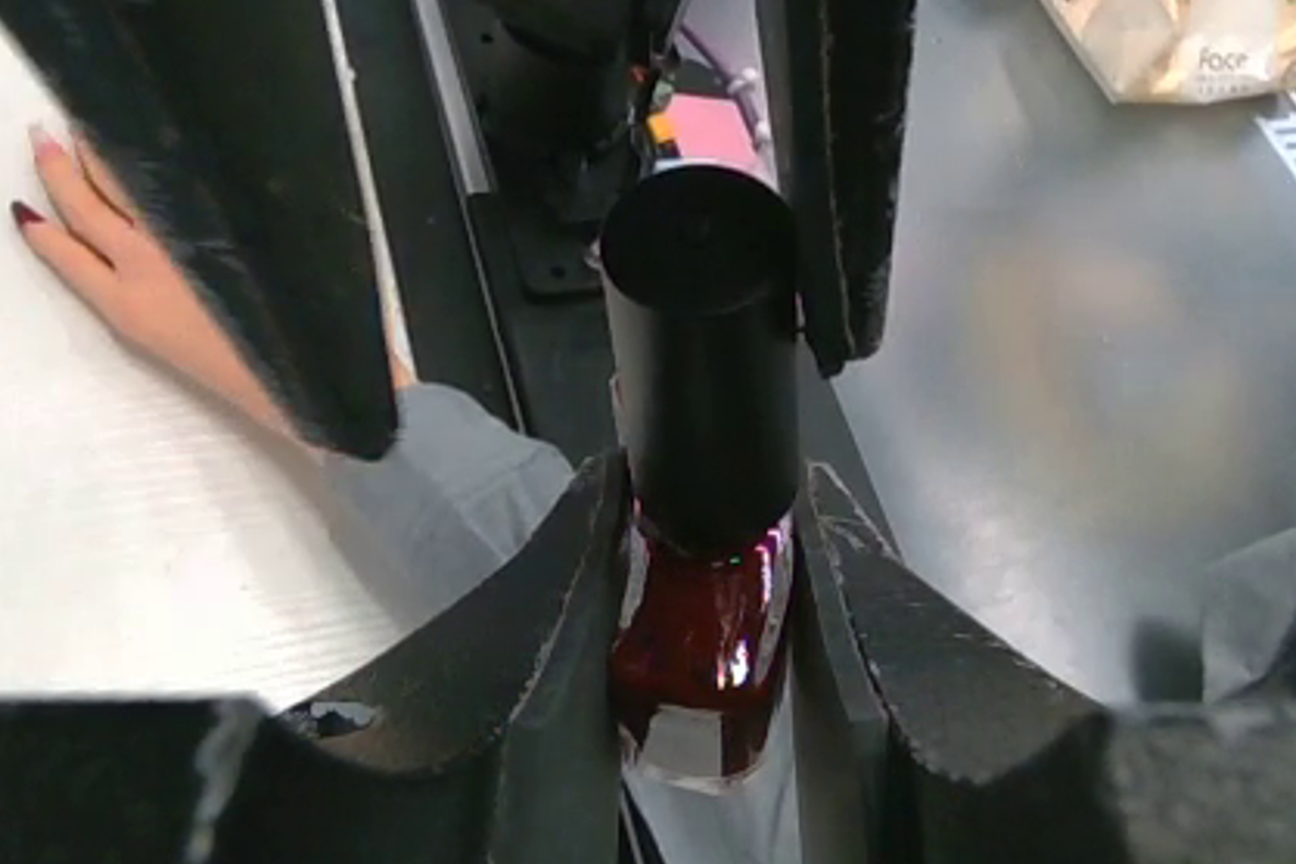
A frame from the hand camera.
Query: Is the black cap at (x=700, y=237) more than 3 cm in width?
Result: no
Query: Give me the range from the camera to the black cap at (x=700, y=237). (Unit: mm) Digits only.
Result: 94
